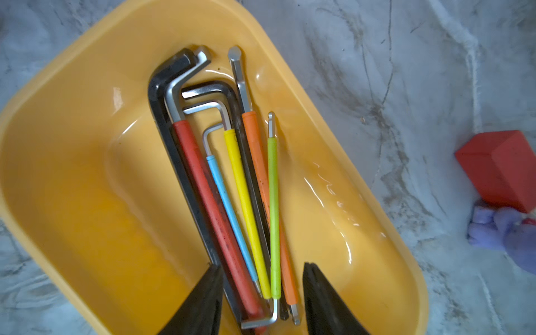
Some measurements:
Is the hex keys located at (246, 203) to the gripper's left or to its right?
left
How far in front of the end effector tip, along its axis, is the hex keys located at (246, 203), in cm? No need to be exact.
6 centimetres
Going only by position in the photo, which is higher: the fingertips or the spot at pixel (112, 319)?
the fingertips
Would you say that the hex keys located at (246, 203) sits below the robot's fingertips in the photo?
no
